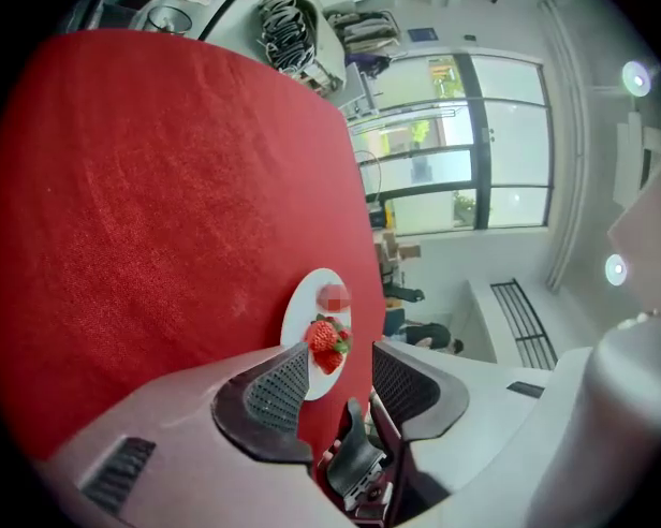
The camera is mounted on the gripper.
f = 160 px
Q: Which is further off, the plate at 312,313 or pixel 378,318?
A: Pixel 378,318.
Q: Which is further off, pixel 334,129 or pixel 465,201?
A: Pixel 465,201.
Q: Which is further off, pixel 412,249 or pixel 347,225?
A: Pixel 412,249.
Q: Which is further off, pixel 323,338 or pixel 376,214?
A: Pixel 376,214.
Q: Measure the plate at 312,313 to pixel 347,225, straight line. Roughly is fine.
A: 17 cm.
